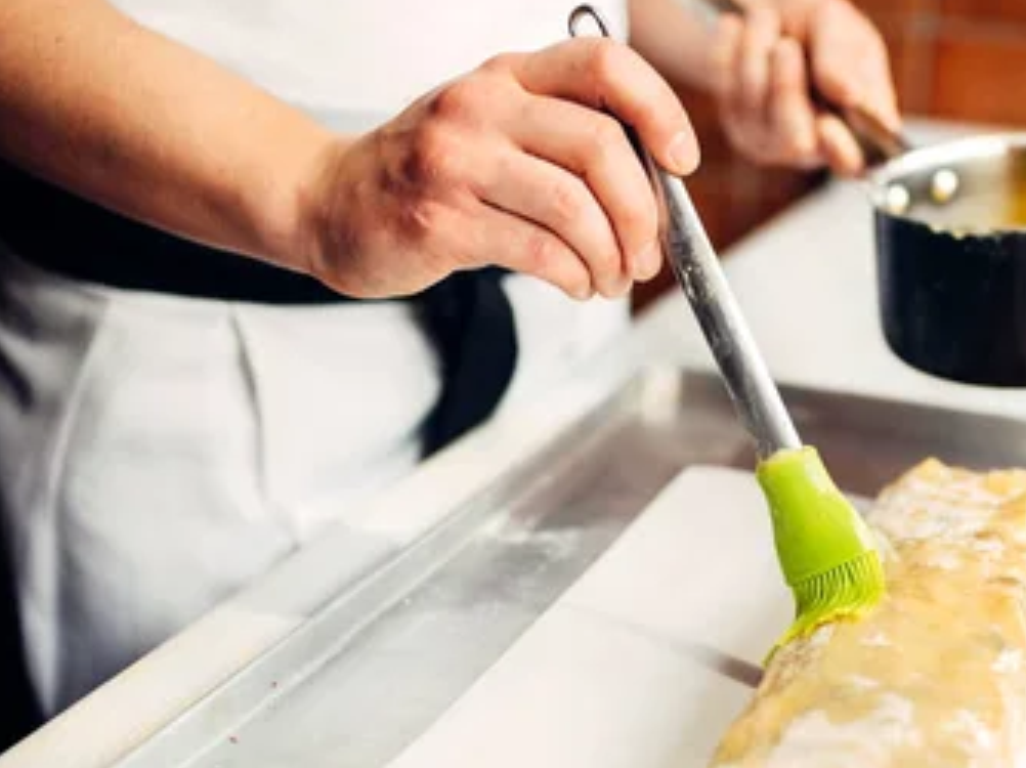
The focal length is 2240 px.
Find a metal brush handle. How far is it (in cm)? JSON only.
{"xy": [711, 299], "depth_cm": 79.2}
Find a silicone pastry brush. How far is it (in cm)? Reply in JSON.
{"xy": [763, 413], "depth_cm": 80.2}
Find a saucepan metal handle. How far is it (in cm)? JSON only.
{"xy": [852, 118], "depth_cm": 101.5}
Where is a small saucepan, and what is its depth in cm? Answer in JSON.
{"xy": [1015, 244], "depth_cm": 86.1}
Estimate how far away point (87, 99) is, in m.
0.805
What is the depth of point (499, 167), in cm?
76.8
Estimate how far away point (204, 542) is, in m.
0.986
